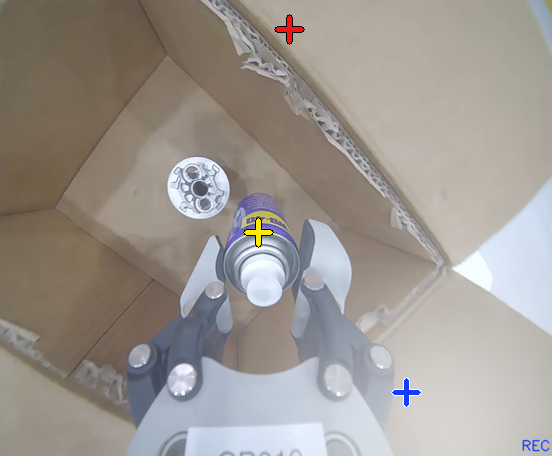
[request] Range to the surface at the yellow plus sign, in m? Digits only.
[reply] 0.103
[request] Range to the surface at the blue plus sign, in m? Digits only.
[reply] 0.118
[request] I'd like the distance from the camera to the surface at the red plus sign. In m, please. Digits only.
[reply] 0.087
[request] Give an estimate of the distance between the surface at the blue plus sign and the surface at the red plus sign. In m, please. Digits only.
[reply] 0.200
